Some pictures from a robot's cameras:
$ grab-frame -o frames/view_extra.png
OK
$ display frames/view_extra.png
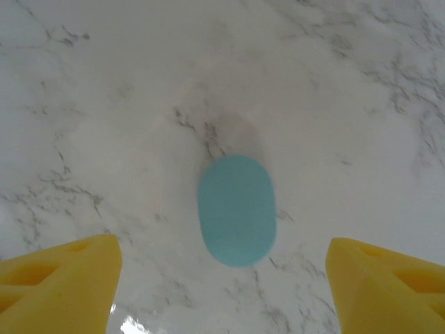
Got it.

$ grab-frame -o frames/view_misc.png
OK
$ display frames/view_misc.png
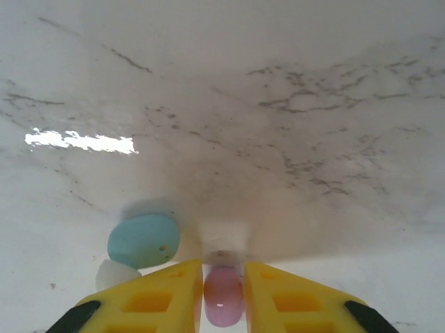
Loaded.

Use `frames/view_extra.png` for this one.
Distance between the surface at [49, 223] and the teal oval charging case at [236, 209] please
About 10.8 centimeters

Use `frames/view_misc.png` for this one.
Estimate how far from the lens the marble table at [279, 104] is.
About 6.9 centimeters

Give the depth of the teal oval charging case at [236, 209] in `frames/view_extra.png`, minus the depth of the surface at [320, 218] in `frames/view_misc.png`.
5.0 centimeters

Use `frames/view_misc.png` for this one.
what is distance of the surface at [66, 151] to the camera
About 7.4 centimeters

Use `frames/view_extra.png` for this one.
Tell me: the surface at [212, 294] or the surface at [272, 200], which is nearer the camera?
The surface at [272, 200]

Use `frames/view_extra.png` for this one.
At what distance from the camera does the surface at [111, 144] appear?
About 15.6 centimeters

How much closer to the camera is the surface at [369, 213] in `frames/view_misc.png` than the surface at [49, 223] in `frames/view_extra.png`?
6.5 centimeters

